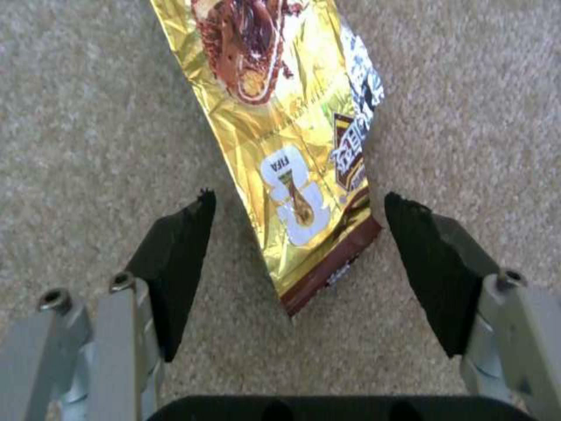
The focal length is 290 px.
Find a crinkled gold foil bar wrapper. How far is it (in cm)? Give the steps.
Pixel: (287, 147)
Edge pixels: (223, 157), (382, 87)
Apparent size = √((382 - 223)² + (157 - 87)²) = 174 px
Physical size ≈ 7.0 cm
Distance = focal length · physical size / apparent size = 290 · 7.0 / 174 = 11.7 cm
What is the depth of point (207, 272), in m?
0.129
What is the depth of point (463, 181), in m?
0.140
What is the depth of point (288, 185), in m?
0.115
